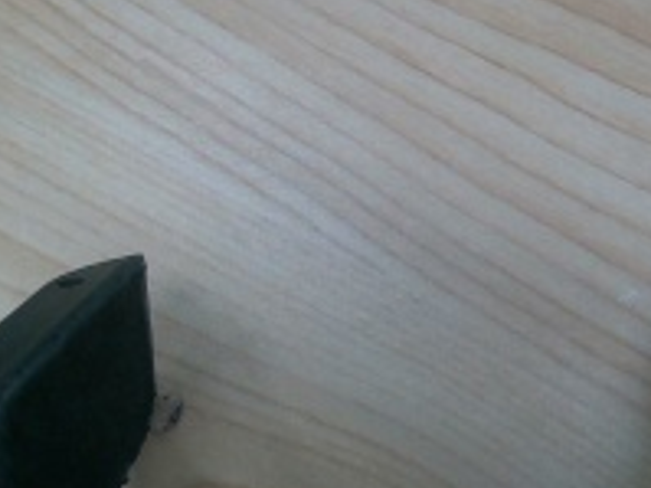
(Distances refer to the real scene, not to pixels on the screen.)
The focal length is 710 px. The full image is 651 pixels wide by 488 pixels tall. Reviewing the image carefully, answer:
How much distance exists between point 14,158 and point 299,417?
6.9cm

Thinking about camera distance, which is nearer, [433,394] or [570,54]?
[433,394]

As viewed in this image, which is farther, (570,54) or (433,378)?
(570,54)

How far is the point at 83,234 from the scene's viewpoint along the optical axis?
0.12 meters

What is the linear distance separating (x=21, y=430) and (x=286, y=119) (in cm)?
7.8

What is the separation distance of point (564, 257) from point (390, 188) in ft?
0.10

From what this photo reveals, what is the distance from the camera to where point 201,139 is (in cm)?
12.7

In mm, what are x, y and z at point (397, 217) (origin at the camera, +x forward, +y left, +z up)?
(117, -12, 4)

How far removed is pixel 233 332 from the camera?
0.11 metres

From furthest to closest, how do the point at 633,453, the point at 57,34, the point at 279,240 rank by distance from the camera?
the point at 57,34, the point at 279,240, the point at 633,453

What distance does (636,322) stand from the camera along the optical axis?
0.347 ft

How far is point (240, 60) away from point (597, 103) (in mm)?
66

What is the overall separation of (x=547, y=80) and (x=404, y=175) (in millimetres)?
34

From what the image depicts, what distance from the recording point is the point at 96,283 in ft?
0.27

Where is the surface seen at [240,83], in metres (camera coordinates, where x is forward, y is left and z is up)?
(0.133, 0.015, 0.030)

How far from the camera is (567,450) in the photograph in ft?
0.32

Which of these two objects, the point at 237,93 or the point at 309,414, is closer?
the point at 309,414

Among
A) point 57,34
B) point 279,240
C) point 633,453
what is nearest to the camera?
point 633,453

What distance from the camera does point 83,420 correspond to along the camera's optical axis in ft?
0.24

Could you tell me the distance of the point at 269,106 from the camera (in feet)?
0.43

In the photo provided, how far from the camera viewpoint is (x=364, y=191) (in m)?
0.12

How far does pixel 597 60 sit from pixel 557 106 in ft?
0.05

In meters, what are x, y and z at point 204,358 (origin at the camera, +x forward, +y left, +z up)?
(0.108, 0.018, -0.017)
